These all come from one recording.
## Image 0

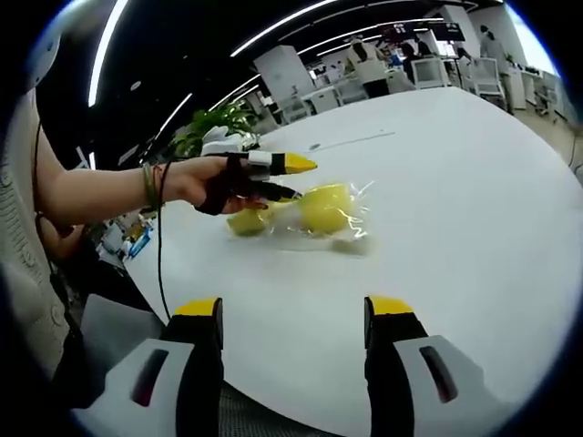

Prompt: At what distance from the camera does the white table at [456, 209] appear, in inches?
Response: 7.2

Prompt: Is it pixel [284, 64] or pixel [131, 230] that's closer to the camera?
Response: pixel [131, 230]

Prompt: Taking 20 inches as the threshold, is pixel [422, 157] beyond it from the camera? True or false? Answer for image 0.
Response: False.

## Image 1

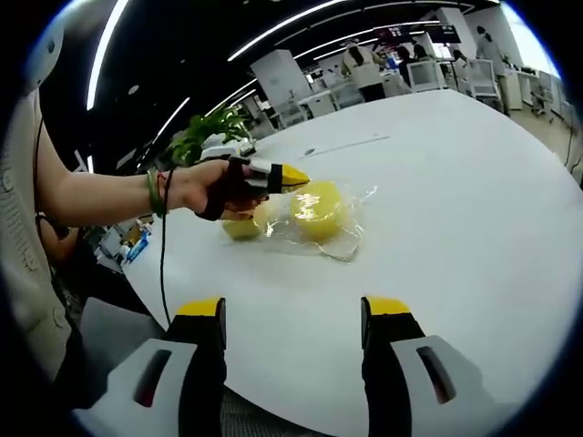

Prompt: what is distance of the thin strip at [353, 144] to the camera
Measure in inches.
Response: 19.4

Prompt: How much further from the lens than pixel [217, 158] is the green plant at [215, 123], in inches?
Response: 17.2

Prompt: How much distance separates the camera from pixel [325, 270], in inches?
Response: 9.1

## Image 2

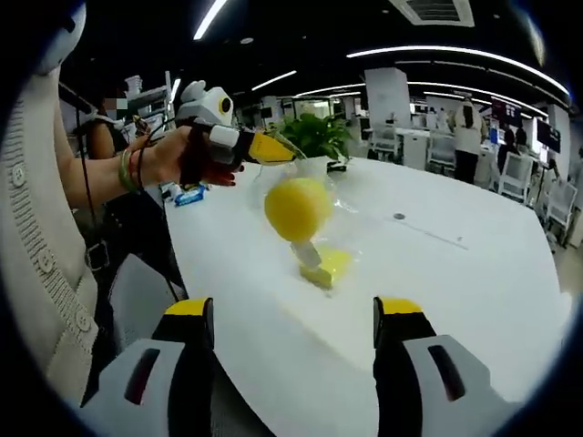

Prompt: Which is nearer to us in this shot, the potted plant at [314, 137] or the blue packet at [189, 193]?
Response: potted plant

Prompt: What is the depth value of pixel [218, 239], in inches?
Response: 22.6

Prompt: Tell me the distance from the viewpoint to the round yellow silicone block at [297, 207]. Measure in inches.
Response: 8.5

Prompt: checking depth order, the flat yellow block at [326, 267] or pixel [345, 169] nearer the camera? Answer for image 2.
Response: flat yellow block at [326, 267]

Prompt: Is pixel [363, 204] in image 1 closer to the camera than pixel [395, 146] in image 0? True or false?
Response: True.

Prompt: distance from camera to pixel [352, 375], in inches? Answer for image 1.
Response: 4.7

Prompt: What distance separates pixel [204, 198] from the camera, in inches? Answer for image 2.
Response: 37.4

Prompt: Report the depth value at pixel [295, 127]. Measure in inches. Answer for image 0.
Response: 39.7

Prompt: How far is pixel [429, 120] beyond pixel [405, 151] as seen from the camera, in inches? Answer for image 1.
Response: 2.5

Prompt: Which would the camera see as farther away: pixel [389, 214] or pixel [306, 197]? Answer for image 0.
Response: pixel [306, 197]

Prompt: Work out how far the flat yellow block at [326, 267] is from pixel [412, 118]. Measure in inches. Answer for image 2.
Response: 225.7

